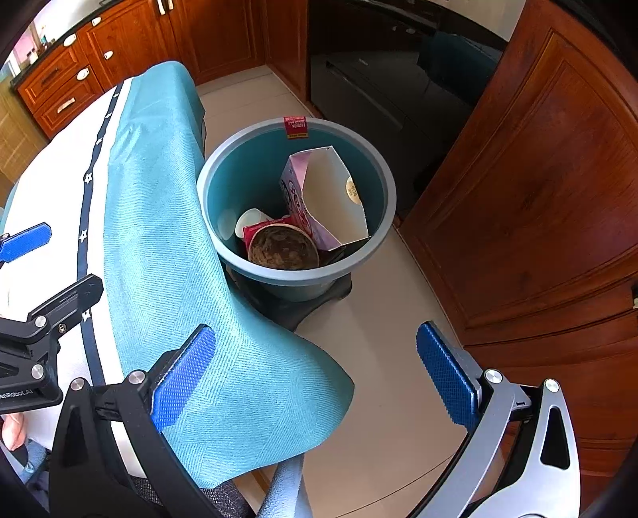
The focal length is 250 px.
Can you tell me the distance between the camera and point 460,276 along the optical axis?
45.8 centimetres

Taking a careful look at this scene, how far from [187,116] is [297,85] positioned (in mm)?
662

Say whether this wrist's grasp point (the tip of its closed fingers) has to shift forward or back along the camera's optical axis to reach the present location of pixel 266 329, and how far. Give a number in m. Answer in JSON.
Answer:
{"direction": "forward", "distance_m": 0.078}

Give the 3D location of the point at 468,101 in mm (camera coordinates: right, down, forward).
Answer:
(227, -230, 255)

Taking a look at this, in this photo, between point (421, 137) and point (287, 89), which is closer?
point (421, 137)

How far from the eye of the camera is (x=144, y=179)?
0.641 ft

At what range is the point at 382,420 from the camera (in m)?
0.51

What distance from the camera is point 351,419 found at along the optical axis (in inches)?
20.10

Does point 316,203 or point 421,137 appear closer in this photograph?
point 316,203

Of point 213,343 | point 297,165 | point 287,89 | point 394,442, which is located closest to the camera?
point 213,343

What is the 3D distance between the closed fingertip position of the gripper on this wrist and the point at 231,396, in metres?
0.08

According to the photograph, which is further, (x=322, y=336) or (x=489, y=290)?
(x=322, y=336)

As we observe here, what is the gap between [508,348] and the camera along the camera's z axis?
358mm

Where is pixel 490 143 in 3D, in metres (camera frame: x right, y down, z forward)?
(0.254, -0.164, 0.259)

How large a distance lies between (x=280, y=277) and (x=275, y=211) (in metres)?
0.26

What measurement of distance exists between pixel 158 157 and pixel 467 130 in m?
0.42

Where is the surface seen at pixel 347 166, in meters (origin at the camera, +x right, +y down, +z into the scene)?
(0.047, -0.128, 0.329)

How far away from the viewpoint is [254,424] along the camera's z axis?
0.462ft

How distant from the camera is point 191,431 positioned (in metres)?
0.12

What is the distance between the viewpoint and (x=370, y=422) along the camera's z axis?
508mm

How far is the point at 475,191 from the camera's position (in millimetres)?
331

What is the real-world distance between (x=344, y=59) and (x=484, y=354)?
79.5 centimetres

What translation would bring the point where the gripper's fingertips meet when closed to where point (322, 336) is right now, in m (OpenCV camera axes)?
(0.017, 0.161, 0.456)

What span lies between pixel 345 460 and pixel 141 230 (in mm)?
662

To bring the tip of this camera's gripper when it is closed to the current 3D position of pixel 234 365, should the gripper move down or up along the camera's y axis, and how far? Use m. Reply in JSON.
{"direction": "down", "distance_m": 0.035}

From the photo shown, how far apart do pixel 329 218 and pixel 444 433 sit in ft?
2.21

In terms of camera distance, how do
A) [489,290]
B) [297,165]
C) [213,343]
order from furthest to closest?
[489,290] → [297,165] → [213,343]
